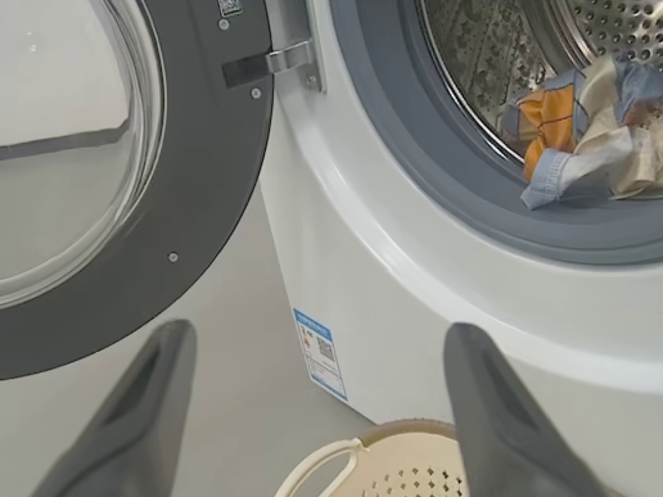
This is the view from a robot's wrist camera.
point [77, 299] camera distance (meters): 0.501
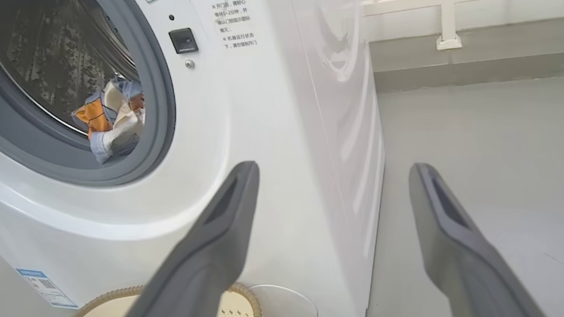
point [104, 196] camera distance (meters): 0.534
